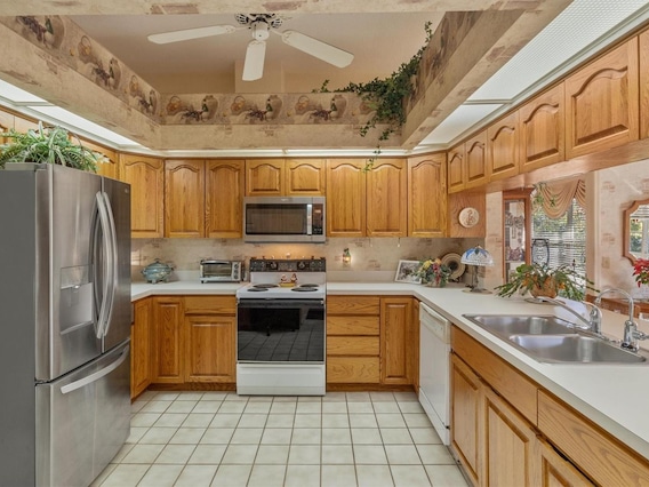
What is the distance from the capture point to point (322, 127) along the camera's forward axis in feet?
10.5

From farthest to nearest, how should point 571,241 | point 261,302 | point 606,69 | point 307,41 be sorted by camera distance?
point 571,241
point 261,302
point 307,41
point 606,69

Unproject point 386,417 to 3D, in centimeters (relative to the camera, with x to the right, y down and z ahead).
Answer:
(46, 129, 275)

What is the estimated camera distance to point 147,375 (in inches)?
121

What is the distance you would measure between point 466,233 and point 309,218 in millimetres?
1439

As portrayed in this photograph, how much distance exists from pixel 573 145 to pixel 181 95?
295 centimetres

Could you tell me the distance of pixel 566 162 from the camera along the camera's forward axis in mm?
1757

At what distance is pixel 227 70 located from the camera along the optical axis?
3461mm

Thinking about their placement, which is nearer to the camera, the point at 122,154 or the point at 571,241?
the point at 122,154

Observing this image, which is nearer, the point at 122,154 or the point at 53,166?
the point at 53,166

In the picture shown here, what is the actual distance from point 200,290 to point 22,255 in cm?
164

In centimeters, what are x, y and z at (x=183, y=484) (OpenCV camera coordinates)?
(-77, 131, 200)

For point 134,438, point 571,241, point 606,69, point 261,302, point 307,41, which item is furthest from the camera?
point 571,241

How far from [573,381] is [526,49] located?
129 cm

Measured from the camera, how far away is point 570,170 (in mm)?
1983

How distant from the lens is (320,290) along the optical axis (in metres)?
3.25

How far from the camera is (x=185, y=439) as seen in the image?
2.44 m

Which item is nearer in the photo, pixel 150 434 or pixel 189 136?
pixel 150 434

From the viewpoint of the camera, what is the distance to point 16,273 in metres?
1.63

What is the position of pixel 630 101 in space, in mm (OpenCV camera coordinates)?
(1081, -504, 1329)

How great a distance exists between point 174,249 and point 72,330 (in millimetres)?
2082

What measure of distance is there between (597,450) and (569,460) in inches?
6.2

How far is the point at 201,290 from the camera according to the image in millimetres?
3207
